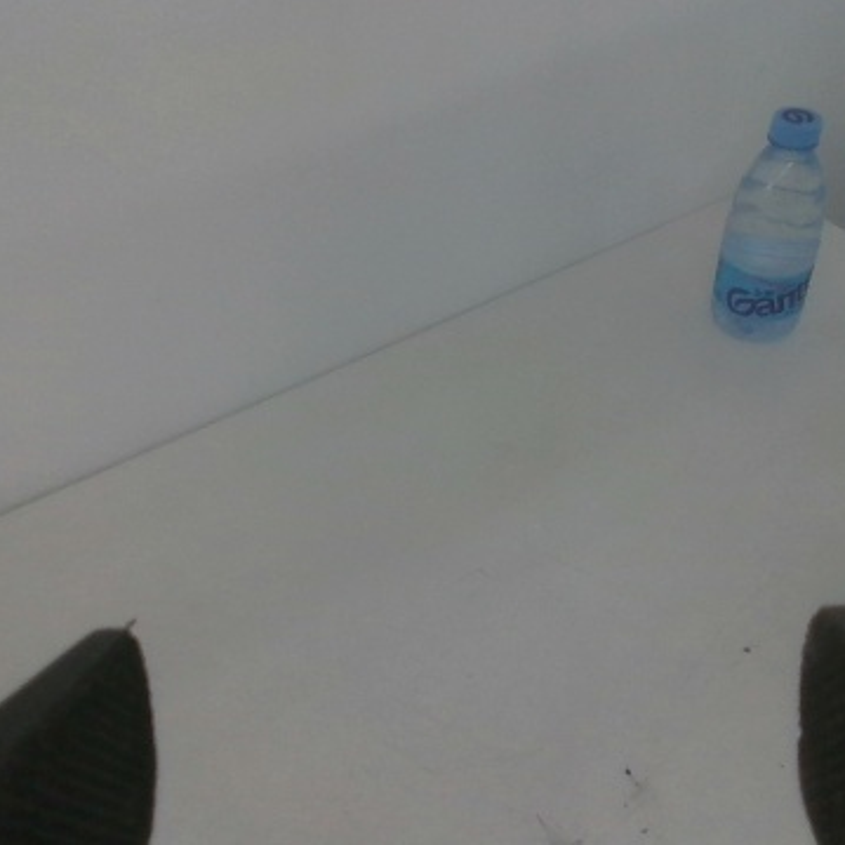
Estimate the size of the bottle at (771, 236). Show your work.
Physical span ≈ 16.3 cm
Endpoints: (748, 337), (801, 108)
Span in pixels = √((801 − 748)² + (337 − 108)²) = 235 px
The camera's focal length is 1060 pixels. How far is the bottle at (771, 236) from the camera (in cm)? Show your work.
Depth = focal length × physical span / span in pixels = 1060 × 16.3 / 235 = 73.5 cm
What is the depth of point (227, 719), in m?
0.569
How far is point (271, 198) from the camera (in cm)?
66.6
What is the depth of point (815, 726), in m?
0.114
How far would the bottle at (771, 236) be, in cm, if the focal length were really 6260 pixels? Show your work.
Depth = focal length × physical span / span in pixels = 6260 × 16.3 / 235 = 434.2 cm
